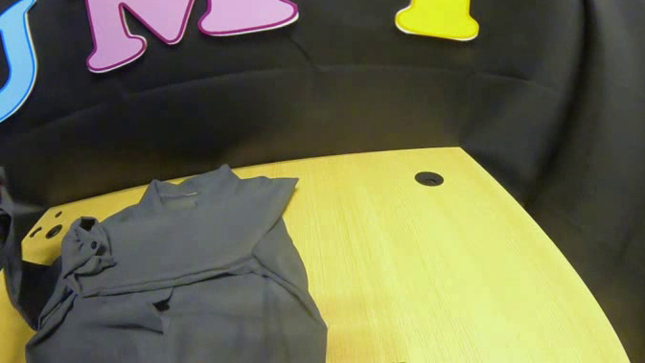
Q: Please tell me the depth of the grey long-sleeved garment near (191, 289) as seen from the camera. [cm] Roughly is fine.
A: 34
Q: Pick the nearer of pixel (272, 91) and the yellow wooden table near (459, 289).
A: yellow wooden table near (459, 289)
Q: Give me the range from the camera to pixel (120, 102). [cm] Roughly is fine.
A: 46
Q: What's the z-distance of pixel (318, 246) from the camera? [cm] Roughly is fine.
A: 41
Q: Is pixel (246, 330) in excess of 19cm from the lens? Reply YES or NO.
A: YES
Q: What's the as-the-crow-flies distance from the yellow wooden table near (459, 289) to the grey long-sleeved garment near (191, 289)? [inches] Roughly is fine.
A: 13
